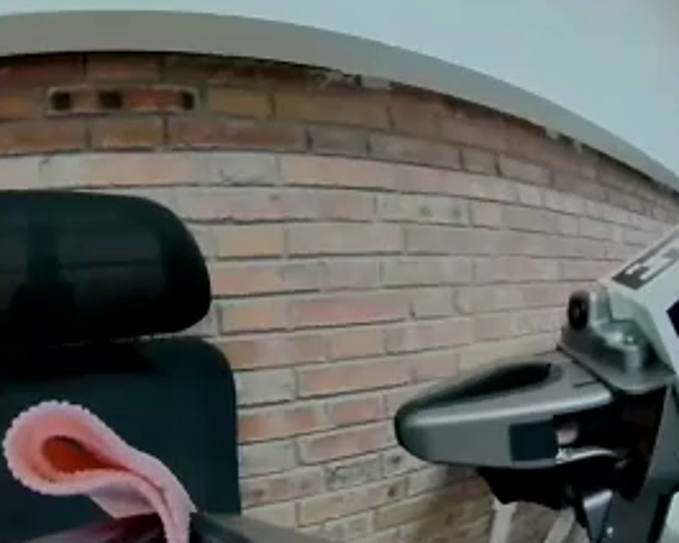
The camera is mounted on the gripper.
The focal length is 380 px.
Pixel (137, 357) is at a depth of 18.0 inches.
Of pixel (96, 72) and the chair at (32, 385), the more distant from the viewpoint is pixel (96, 72).
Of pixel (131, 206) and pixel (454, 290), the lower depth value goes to pixel (131, 206).
